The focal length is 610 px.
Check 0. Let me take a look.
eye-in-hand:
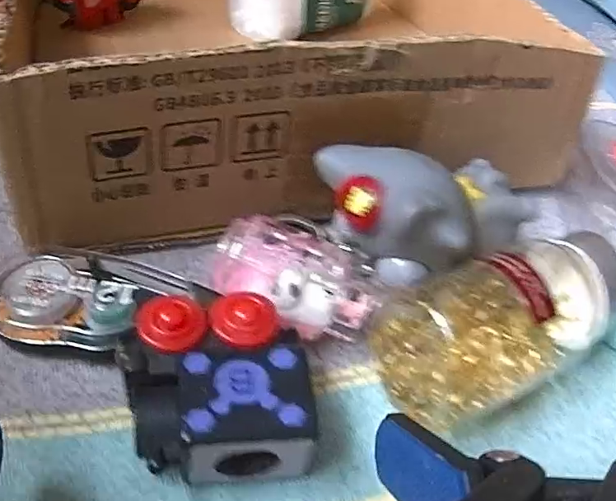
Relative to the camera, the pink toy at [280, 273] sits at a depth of 19.0cm.
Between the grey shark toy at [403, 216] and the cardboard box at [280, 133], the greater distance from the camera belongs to the cardboard box.
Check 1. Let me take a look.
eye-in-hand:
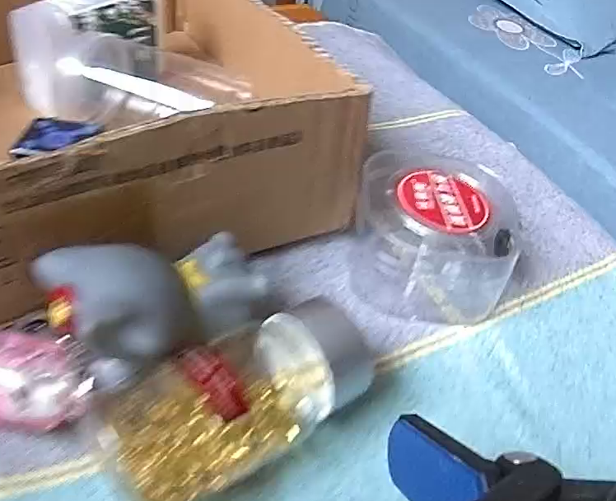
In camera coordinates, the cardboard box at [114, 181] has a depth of 21.0cm.
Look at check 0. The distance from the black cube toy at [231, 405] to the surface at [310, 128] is 10.4cm.
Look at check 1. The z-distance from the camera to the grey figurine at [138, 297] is 18.7cm.
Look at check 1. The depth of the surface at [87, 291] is 18.5cm.
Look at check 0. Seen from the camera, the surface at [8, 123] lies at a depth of 16.6cm.
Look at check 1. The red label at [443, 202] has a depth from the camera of 26.5cm.
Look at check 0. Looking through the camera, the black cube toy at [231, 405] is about 15.1cm away.
